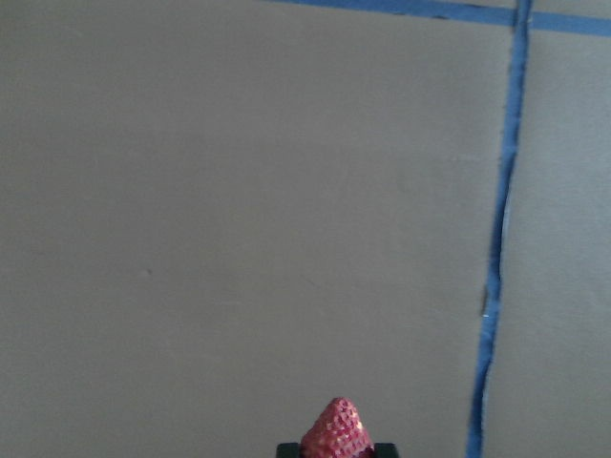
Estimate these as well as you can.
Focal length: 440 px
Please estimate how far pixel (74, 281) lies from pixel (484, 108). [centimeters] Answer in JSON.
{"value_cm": 22.9}
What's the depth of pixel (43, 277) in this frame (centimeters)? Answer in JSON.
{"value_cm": 22.5}
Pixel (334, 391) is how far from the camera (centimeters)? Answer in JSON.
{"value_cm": 23.1}
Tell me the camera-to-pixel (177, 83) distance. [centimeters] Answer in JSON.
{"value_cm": 22.5}
